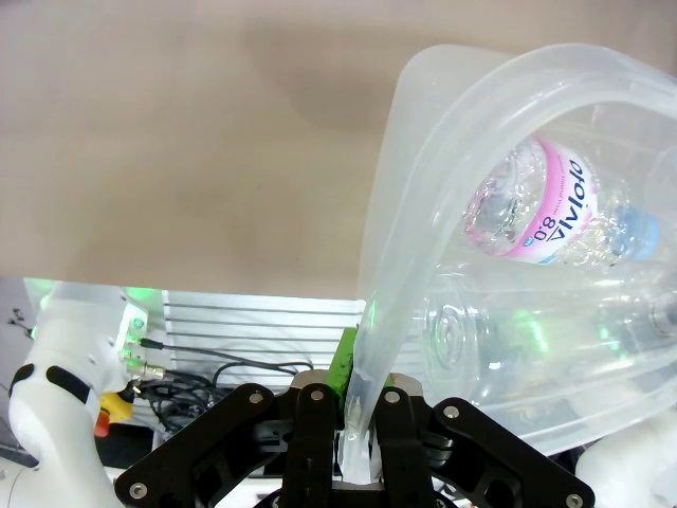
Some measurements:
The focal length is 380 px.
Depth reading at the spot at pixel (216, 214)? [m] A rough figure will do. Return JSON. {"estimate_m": 0.31}
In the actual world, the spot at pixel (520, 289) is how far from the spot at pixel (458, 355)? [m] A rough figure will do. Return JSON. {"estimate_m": 0.06}
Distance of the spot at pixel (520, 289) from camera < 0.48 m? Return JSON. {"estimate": true}
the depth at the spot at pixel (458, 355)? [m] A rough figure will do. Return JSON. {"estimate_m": 0.23}
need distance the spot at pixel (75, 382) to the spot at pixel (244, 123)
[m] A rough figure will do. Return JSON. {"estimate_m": 0.34}
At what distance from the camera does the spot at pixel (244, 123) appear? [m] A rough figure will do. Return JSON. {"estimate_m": 0.28}
